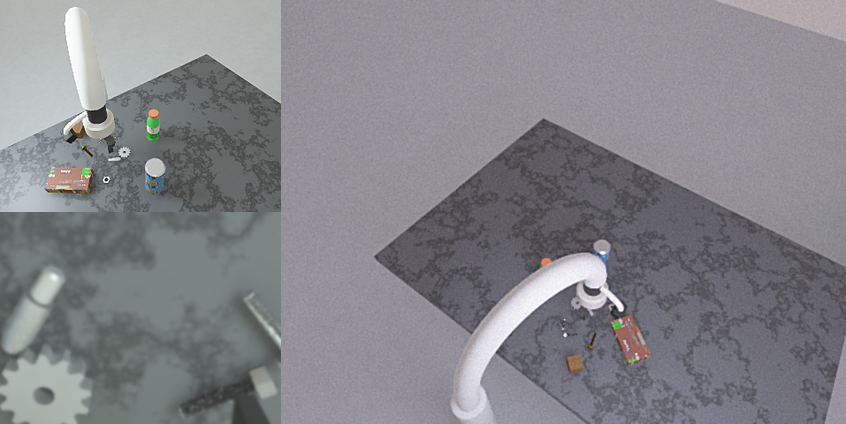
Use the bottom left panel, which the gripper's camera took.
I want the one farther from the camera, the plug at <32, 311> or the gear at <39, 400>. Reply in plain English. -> The gear is more distant.
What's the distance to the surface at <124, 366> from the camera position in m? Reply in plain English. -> Roughly 0.207 meters from the viewpoint.
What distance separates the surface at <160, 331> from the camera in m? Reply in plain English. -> Maybe 0.199 meters.
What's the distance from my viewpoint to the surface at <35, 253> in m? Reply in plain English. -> Looks like 0.182 meters.
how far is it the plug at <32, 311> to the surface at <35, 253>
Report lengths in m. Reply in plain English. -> Roughly 0.023 meters in a straight line.
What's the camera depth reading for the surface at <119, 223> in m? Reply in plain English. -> Roughly 0.177 meters.
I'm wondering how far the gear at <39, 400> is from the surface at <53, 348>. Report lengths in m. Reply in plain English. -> It's about 0.025 meters.
